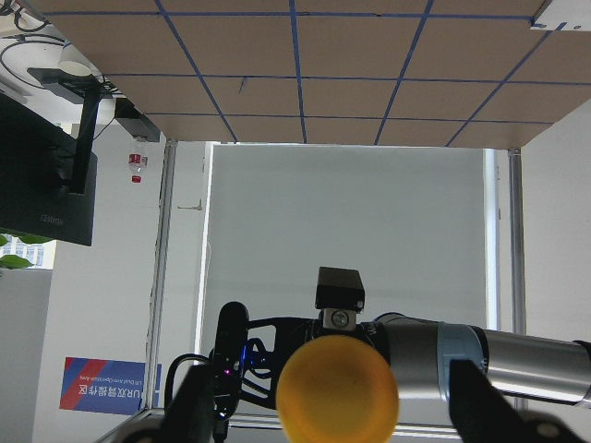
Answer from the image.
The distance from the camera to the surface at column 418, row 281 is two hundred thirty-seven centimetres.
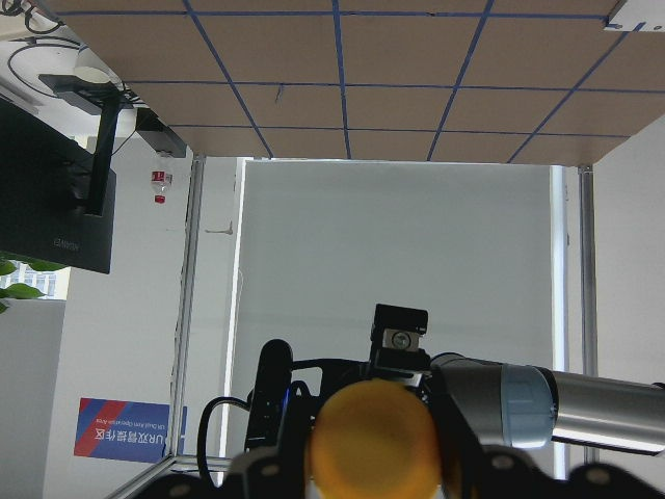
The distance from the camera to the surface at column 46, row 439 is two hundred forty-eight centimetres.
